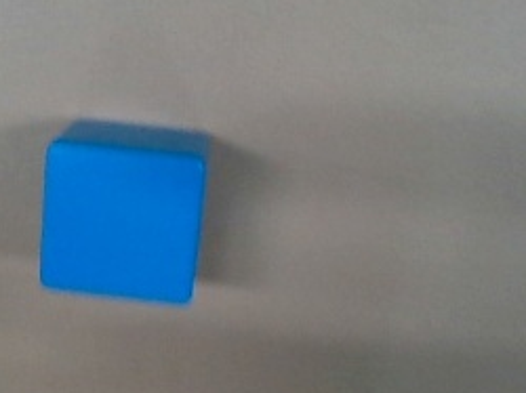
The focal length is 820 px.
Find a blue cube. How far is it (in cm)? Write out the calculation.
Position in the image: (123, 213)
Edge pixels: (43, 202), (202, 220)
Size in the image = sqrt((202 - 43)^2 + (220 - 202)^2) = 160 px
Real size ≈ 5.0 cm
Distance = focal length * real size / size in the image = 820 * 5.0 / 160 = 25.6 cm
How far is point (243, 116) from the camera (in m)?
0.29
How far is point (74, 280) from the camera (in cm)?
26.1
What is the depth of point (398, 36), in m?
0.28
